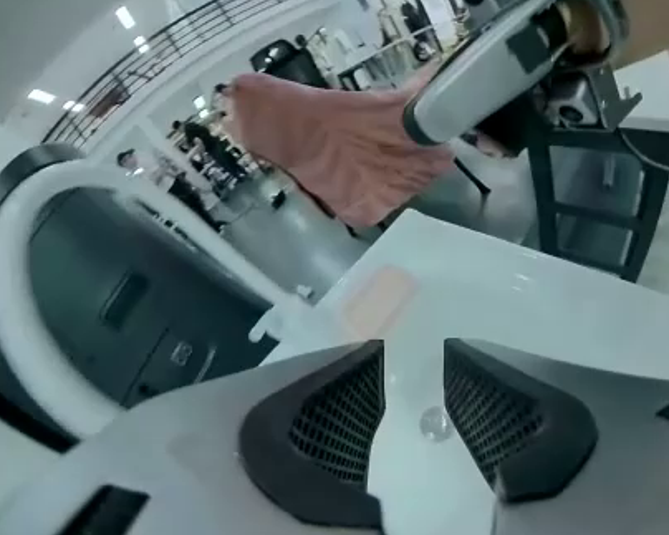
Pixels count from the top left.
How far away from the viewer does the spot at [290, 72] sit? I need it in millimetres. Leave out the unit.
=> 1500
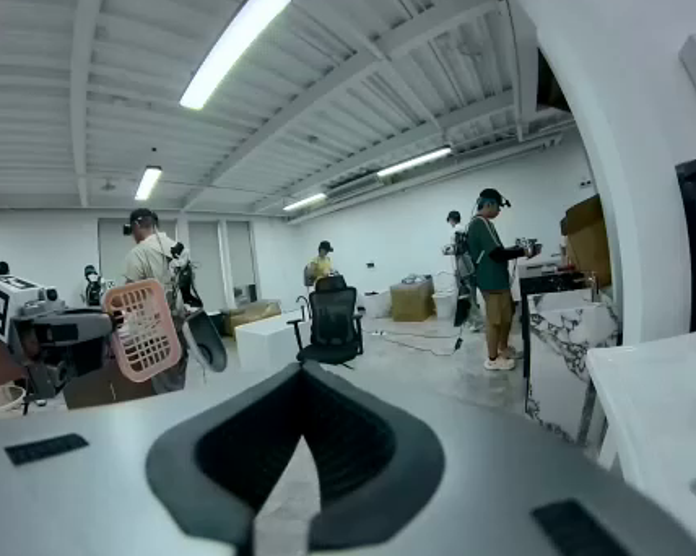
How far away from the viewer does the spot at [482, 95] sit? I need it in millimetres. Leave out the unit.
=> 2346
